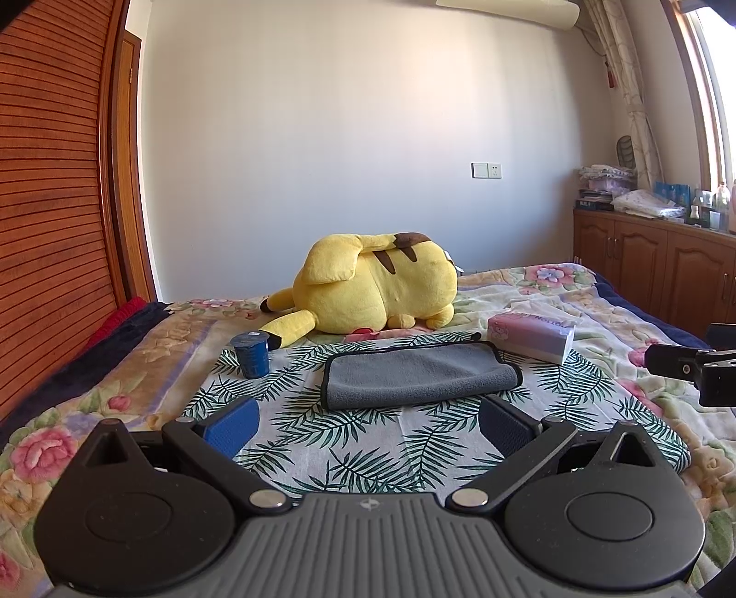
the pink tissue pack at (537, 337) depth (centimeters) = 52
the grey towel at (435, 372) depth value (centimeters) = 50
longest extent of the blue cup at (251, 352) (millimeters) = 77
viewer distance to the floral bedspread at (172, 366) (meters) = 0.58
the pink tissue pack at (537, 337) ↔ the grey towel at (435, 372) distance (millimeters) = 189
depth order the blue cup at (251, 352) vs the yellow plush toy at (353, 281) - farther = yellow plush toy
